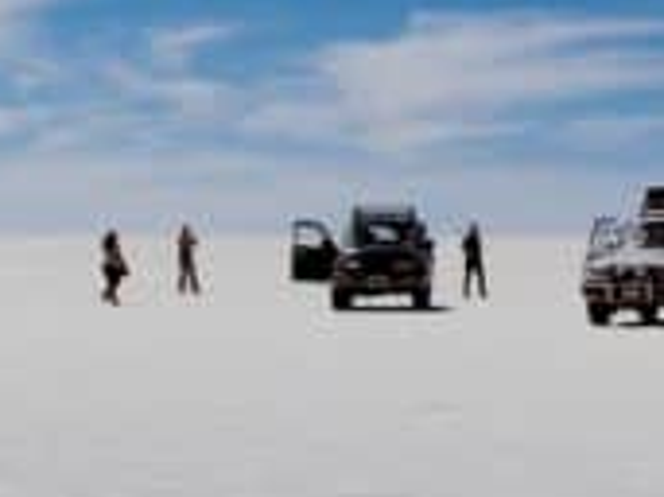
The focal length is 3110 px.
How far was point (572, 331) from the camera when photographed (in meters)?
42.1

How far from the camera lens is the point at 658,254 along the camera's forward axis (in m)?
44.3

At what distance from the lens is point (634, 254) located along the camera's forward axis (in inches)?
1751

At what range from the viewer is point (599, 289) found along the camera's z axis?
44050mm

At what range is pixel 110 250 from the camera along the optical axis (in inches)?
2276

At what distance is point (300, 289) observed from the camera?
7159 cm
